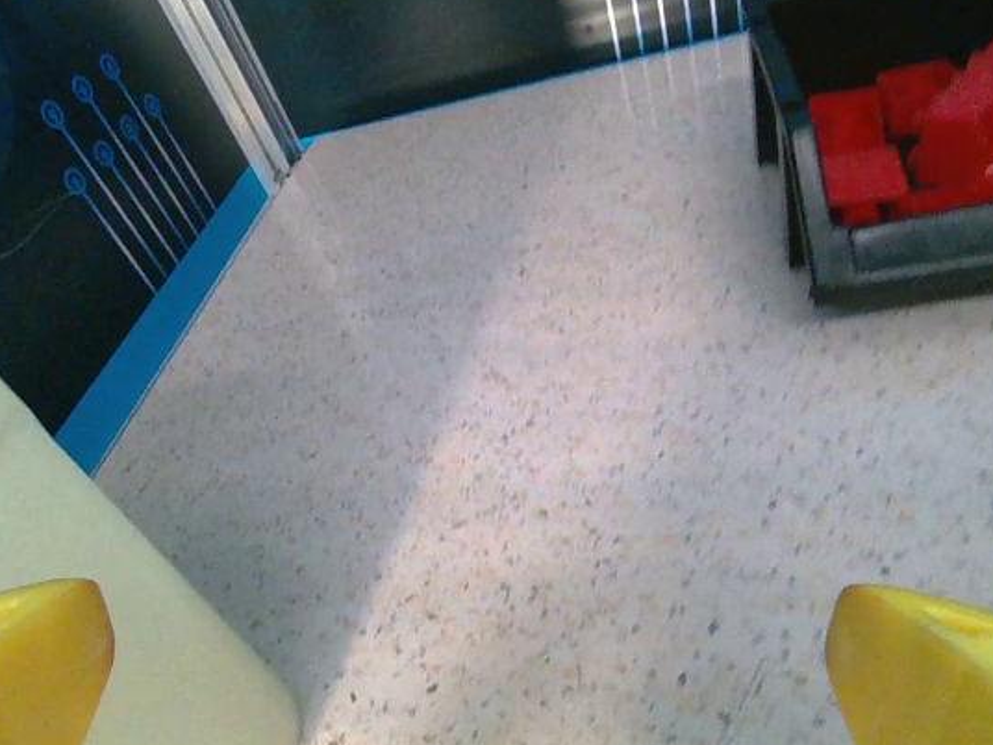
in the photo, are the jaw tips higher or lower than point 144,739 In the photo, the jaw tips appear higher than point 144,739.
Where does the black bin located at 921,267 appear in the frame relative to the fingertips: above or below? The black bin located at 921,267 appears above the fingertips in the frame.
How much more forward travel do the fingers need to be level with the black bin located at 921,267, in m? I'd say 0.179m.
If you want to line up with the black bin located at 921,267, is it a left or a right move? The black bin located at 921,267? right.
